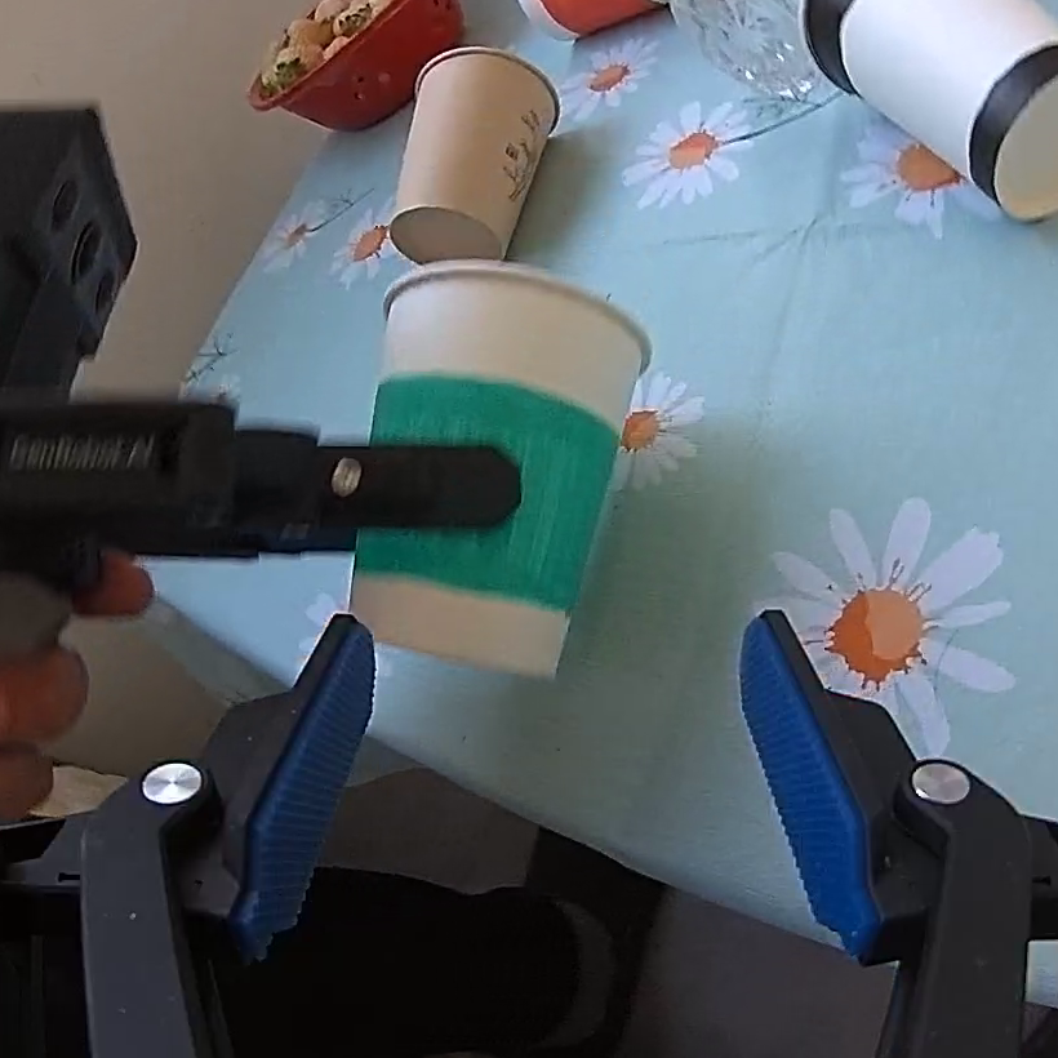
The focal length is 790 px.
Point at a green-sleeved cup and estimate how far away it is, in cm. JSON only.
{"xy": [520, 363], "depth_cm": 18.0}
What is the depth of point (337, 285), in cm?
43.2
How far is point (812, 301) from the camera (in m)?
0.235
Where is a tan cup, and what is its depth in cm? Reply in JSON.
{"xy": [484, 118], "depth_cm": 32.0}
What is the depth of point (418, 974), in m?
0.382
